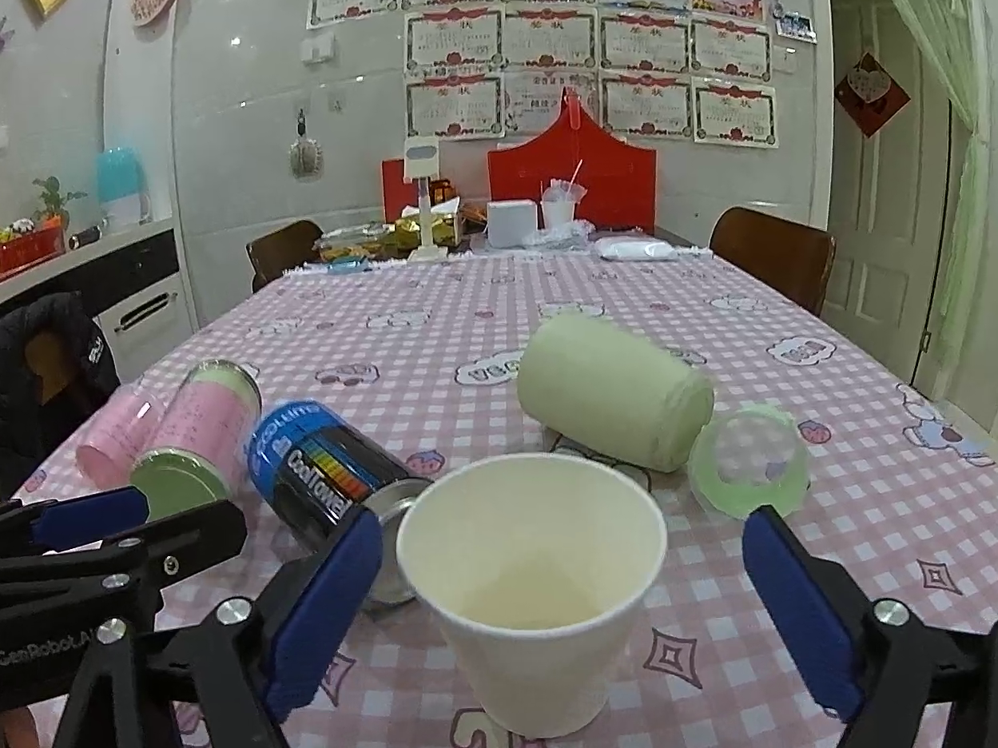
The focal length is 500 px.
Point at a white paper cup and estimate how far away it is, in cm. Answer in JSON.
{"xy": [533, 557], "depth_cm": 17.3}
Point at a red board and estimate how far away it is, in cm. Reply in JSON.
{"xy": [618, 171], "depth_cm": 112.6}
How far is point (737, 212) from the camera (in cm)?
106.0
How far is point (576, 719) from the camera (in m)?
0.141
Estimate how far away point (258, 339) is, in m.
0.514
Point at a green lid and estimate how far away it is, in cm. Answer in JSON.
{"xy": [178, 482], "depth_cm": 19.7}
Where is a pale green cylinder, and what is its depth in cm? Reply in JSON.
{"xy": [600, 384], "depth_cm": 27.8}
